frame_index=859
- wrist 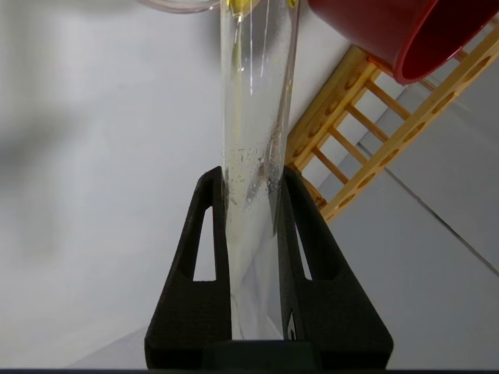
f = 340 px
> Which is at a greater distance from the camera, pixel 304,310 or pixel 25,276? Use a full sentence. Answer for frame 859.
Of pixel 304,310 and pixel 25,276, the one with the larger depth is pixel 25,276.
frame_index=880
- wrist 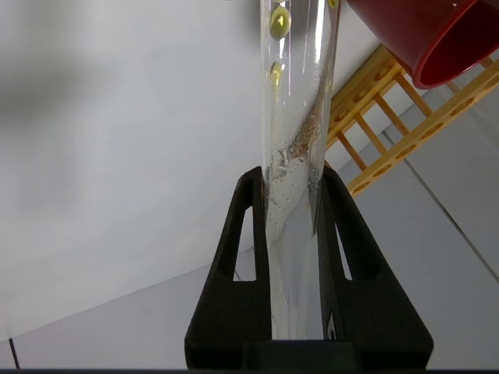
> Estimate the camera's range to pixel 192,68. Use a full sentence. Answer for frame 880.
The distance between the lens and pixel 192,68 is 0.214 meters.
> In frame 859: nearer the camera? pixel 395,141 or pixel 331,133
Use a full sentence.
Of pixel 395,141 and pixel 331,133, the shallower in depth is pixel 395,141.
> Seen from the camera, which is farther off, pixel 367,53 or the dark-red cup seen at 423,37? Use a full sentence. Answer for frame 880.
Measured from the camera, the farther of pixel 367,53 and the dark-red cup seen at 423,37 is pixel 367,53.
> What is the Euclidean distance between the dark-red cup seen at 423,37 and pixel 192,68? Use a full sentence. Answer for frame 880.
From the dark-red cup seen at 423,37 to pixel 192,68 it is 0.132 meters.
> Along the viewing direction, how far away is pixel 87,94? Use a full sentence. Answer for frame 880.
Pixel 87,94 has a depth from the camera of 0.188 meters.
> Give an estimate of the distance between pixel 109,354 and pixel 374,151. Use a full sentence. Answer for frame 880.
A string stretched from pixel 109,354 to pixel 374,151 would measure 0.531 meters.
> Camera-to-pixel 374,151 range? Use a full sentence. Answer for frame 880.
Looking through the camera, pixel 374,151 is about 0.543 meters away.
